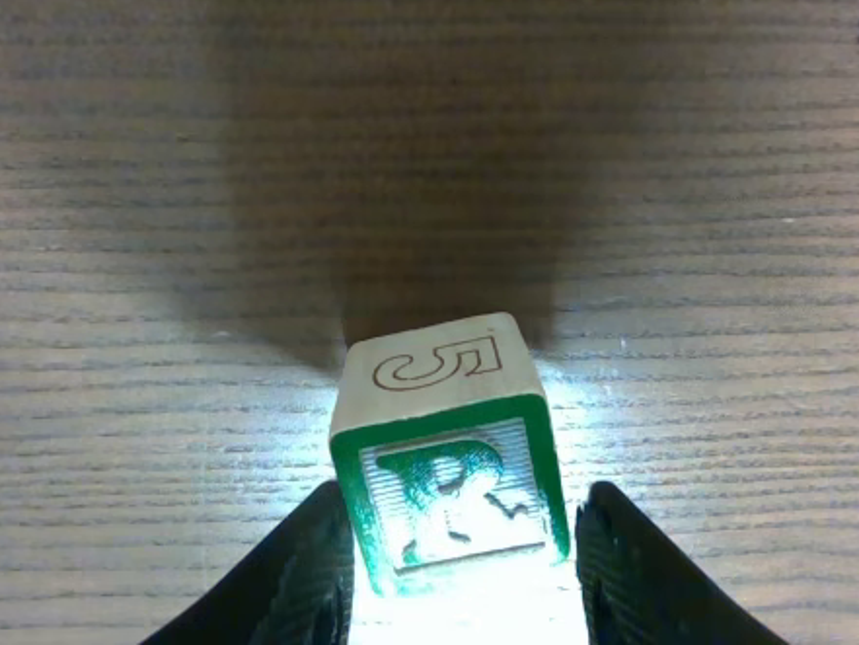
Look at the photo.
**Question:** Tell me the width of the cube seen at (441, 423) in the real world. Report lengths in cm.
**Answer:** My estimate is 3.0cm.

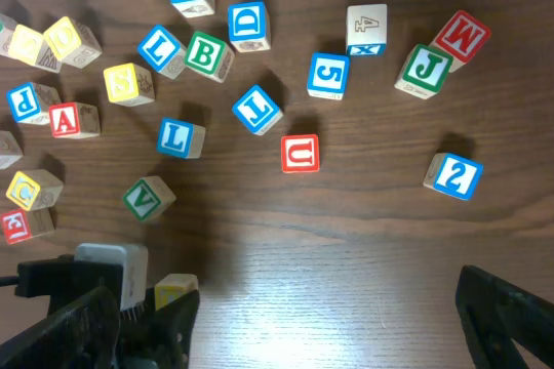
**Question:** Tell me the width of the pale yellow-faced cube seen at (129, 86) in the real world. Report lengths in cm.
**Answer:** My estimate is 3.9cm.

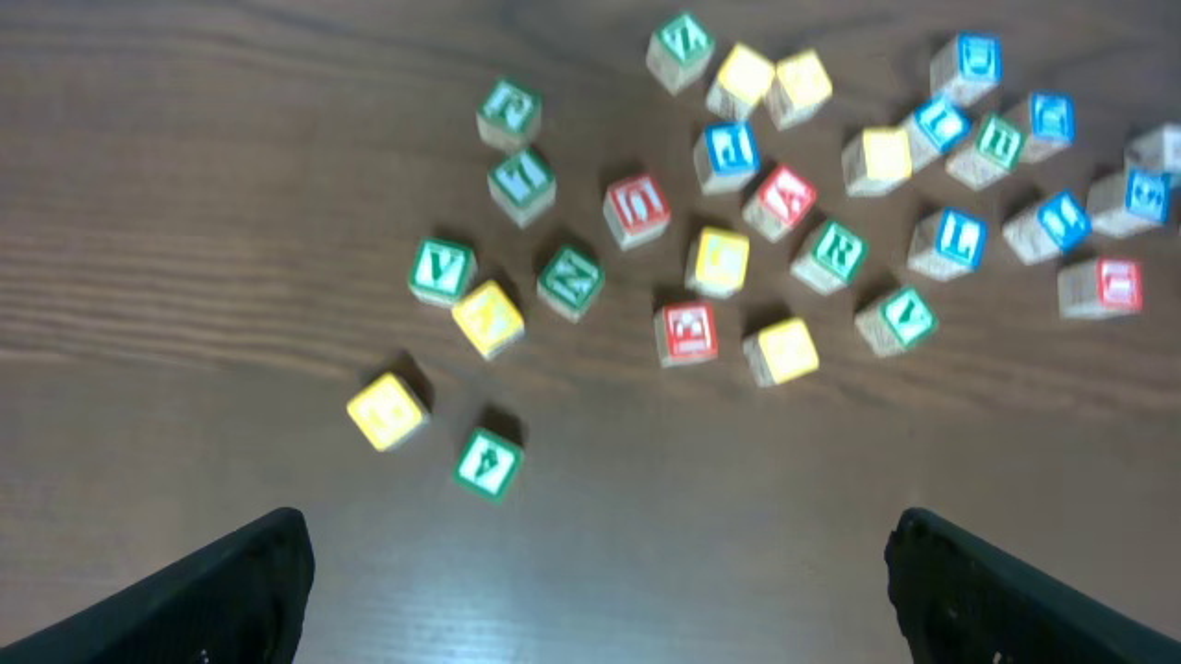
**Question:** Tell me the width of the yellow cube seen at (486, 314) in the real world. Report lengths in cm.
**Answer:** My estimate is 3.1cm.

